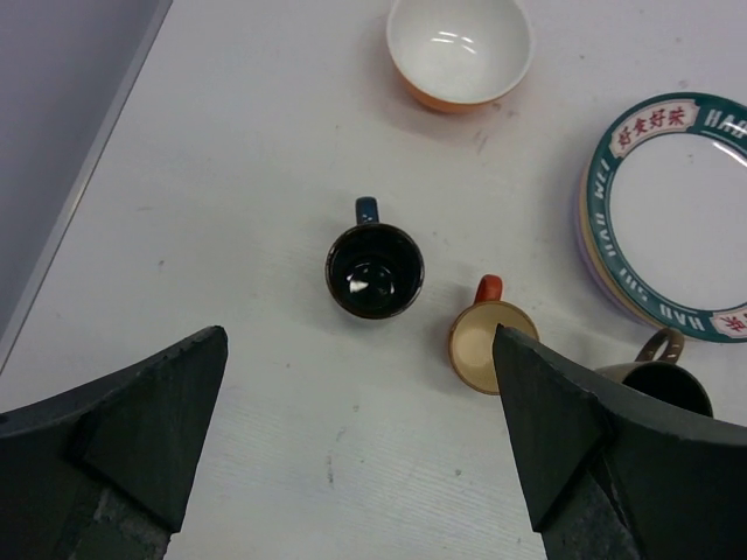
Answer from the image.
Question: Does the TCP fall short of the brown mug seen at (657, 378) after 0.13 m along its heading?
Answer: No

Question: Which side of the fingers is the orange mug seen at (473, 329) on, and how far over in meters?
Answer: 0.078 m right or so.

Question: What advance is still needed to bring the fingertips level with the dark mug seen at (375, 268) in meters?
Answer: It's 0.166 m.

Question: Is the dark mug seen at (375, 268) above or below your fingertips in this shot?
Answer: The dark mug seen at (375, 268) appears above the fingertips in the shot.

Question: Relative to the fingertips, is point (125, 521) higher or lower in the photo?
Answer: In the photo, point (125, 521) appears lower than the fingertips.

